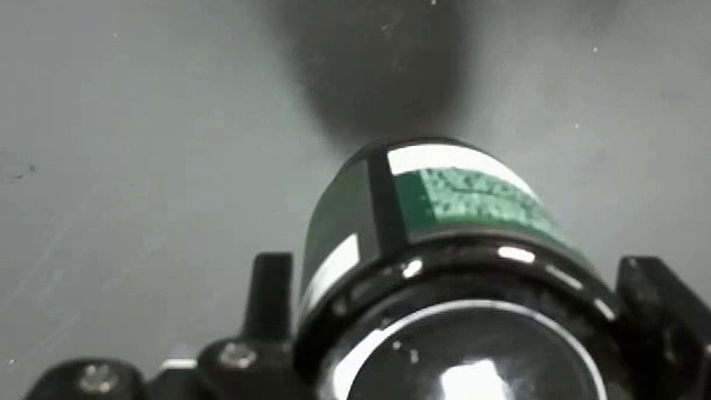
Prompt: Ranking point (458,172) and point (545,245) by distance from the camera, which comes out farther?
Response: That's point (458,172).

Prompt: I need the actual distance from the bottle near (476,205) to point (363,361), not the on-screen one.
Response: I get 1.5 inches.

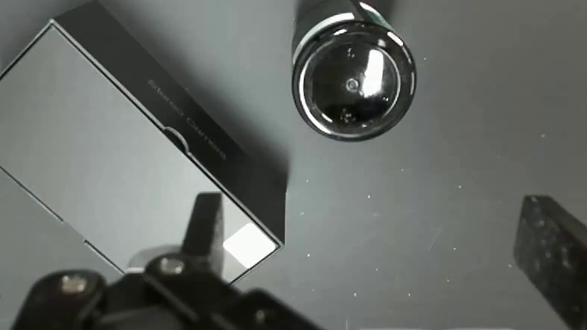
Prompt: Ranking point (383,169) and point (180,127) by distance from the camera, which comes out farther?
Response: That's point (383,169).

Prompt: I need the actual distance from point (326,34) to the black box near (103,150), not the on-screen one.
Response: I get 6.3 inches.

